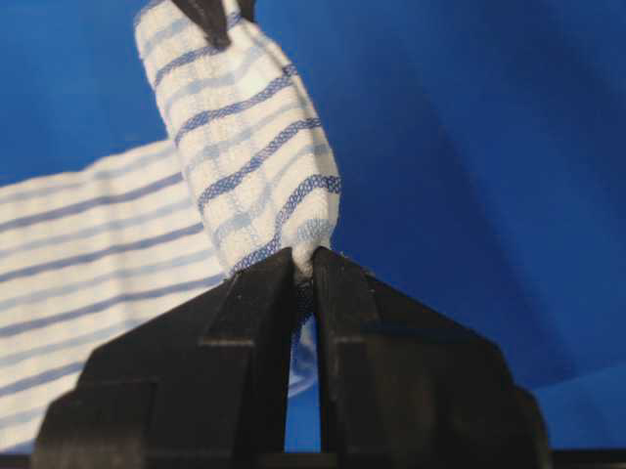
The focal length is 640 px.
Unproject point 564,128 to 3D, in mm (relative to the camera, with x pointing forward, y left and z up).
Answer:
(344, -139, 63)

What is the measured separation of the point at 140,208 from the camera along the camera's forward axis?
0.300m

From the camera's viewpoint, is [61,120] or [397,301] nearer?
[397,301]

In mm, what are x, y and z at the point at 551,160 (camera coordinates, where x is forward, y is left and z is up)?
(334, -127, 44)

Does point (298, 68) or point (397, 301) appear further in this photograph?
point (298, 68)

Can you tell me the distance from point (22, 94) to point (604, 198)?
0.310m

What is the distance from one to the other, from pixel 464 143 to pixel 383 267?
8.7 centimetres

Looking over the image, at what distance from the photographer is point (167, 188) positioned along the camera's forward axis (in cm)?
30.7

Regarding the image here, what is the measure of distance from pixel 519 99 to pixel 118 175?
21.9 centimetres

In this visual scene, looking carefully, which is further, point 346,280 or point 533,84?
point 533,84

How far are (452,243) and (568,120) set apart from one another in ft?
0.346

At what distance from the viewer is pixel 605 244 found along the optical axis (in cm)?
31.2

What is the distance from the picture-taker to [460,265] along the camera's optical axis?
0.995 ft

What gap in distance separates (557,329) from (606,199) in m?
0.080

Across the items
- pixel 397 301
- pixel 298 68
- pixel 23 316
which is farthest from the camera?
pixel 298 68

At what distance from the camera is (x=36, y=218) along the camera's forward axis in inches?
11.62

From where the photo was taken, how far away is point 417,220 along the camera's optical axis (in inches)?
12.36

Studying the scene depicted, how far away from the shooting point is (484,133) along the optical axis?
34.1 centimetres

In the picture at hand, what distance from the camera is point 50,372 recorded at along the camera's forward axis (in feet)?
0.868

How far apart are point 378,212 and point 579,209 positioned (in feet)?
0.337

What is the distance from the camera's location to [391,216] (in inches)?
12.38

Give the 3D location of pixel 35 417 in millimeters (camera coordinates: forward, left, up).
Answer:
(258, 111, -71)

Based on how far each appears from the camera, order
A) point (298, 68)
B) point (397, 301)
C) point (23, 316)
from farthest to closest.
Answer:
point (298, 68), point (23, 316), point (397, 301)
